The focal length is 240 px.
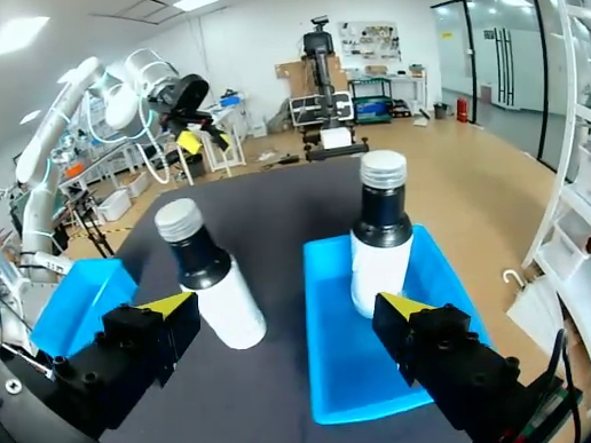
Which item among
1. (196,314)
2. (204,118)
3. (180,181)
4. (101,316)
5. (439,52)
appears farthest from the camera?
(439,52)

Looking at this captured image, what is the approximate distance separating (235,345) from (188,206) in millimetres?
189

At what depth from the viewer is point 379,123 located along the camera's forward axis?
3.498m

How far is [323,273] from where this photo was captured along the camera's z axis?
0.347m

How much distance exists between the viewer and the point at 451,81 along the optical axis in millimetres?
3238

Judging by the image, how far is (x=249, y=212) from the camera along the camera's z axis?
54.5 centimetres

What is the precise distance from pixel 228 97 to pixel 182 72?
154.9 cm

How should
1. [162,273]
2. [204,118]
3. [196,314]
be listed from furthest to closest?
1. [204,118]
2. [162,273]
3. [196,314]

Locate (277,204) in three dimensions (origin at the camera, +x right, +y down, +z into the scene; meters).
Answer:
(-0.041, -0.039, 0.553)

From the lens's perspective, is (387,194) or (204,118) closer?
(387,194)

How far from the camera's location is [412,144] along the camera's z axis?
2.612m

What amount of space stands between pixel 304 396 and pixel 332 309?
4.89 inches

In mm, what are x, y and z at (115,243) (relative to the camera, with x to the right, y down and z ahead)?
(-1822, 241, 1952)

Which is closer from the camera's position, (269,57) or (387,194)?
(387,194)

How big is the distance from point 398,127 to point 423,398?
3.696 meters

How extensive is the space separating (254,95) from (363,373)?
431.4 centimetres

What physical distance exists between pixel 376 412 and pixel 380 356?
10.3cm

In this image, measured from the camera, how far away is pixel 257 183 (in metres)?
0.656

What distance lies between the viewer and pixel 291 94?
142.62 inches

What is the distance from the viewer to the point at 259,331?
0.920 ft

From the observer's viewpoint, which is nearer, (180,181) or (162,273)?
(162,273)

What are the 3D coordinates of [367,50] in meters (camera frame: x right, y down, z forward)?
(1.261, -2.986, 3.346)

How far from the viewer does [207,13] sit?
277.9cm
